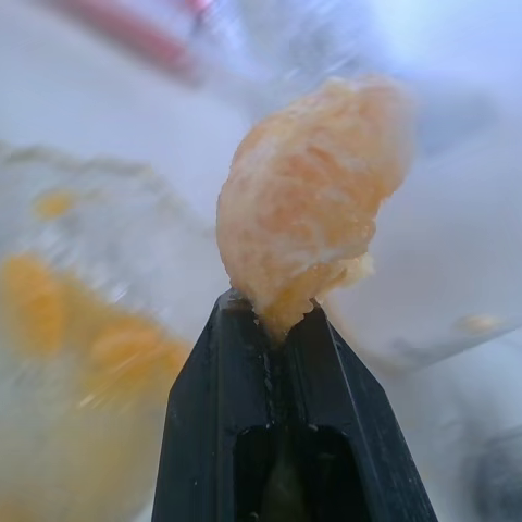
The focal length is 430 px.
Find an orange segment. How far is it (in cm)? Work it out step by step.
Location: (32, 294)
Edge pixels: (24, 255), (44, 356)
Apparent size = √((44 - 24)² + (356 - 255)²) = 103 px
Actual size ≈ 4.4 cm
Depth = focal length · actual size / apparent size = 430 · 4.4 / 103 = 18.4 cm
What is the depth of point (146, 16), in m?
0.296
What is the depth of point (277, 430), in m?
0.062
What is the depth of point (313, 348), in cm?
6.8
